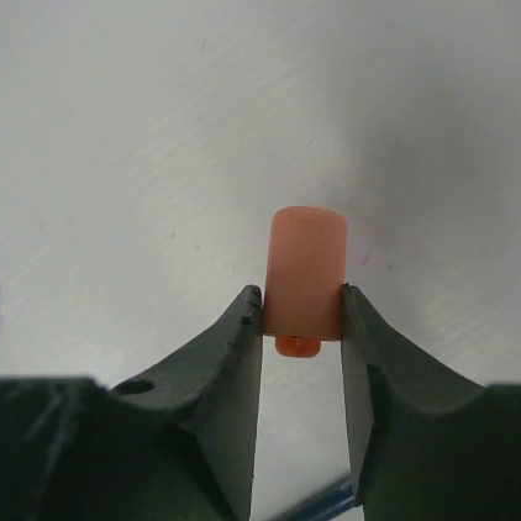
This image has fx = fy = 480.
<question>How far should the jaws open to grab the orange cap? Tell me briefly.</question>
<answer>Probably around 0.022m.</answer>
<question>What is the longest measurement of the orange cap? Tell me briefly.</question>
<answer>around 0.044m</answer>
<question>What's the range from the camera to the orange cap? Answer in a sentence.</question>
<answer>I'd estimate 0.141m.</answer>
